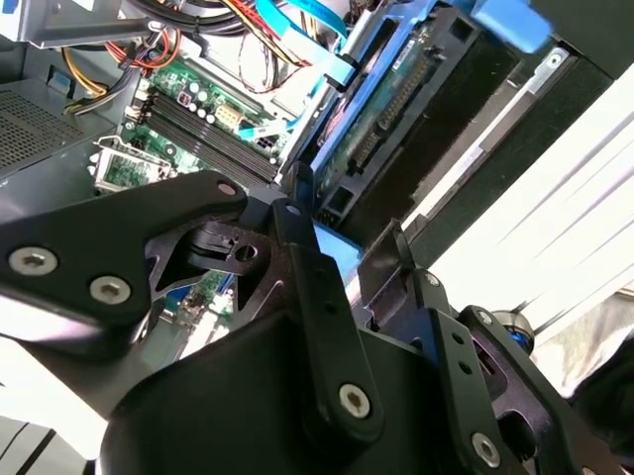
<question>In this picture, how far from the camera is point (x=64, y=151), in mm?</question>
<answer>323 millimetres</answer>
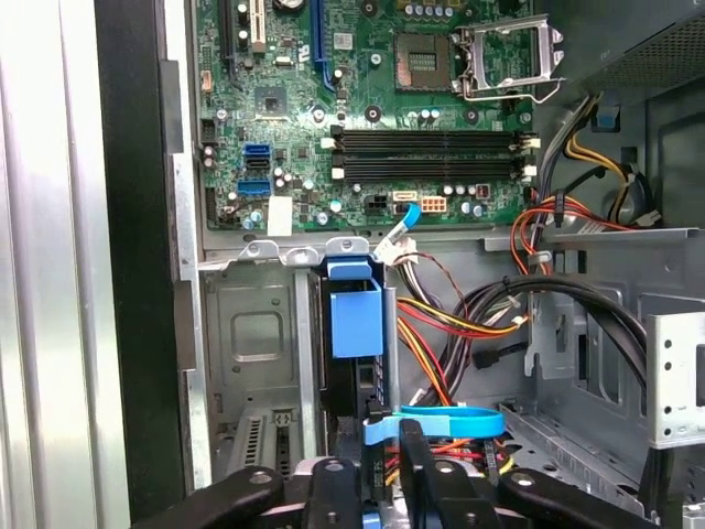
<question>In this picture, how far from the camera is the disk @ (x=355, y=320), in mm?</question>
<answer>174 millimetres</answer>
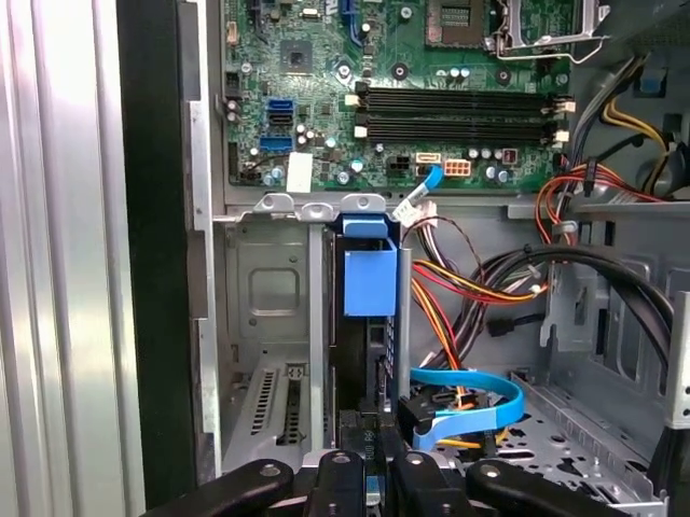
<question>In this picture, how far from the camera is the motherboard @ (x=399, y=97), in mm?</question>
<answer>291 millimetres</answer>
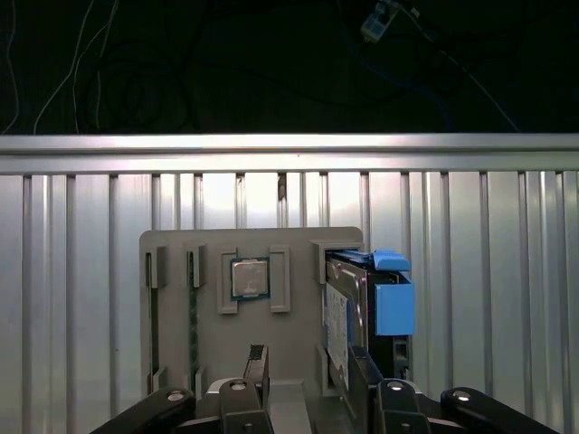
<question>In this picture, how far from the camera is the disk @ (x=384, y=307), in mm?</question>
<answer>184 millimetres</answer>
